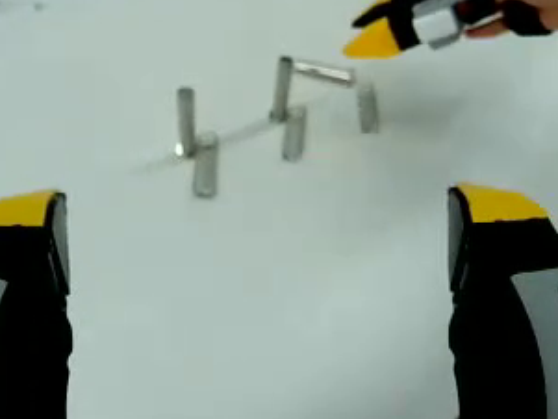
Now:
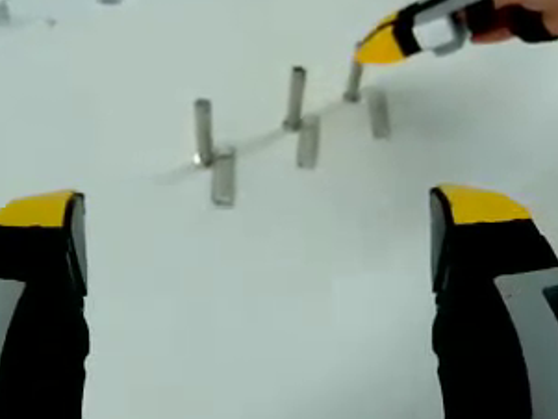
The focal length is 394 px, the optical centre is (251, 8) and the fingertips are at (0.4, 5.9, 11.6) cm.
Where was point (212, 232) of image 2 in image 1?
[195, 225]
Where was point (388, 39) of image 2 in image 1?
[383, 32]
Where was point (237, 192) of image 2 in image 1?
[220, 185]
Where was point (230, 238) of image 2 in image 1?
[214, 231]
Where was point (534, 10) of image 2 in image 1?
[533, 5]
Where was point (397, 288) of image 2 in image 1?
[386, 287]
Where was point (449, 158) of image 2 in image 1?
[440, 155]
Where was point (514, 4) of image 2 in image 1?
out of view
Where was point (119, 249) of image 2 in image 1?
[100, 242]
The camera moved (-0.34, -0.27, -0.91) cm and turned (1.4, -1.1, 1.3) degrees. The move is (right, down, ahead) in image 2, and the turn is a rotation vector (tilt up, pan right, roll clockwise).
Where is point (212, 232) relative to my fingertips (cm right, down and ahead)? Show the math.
Match in image 1: (195, 225)
Lens distortion: too large to triangulate
Estimated depth ≈ 22.6 cm
Right of the camera ≈ -2.5 cm
Down from the camera ≈ 14.6 cm
From the fingertips = (right, down, depth) - fingertips = (-2.5, 14.6, 22.6) - (0.4, 5.9, 11.6) = (-2.9, 8.7, 11.0) cm
Is that point where the fingertips would close? no
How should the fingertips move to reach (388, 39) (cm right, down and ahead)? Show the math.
Match in image 1: (383, 32)
Lens distortion: small
With the camera's turn undone = (383, 32) rotated by (-1.4, 1.1, -1.3) degrees = (392, 39)
Parallax in x = 392 - 388 = 4 px, too small to triangulate
Estimated depth ≈ 30.2 cm
Right of the camera ≈ 11.0 cm
Down from the camera ≈ 2.5 cm
From the fingertips = (right, down, depth) - fingertips = (11.0, 2.5, 30.2) - (0.4, 5.9, 11.6) = (10.6, -3.4, 18.6) cm
Is that point where the fingertips would close? no
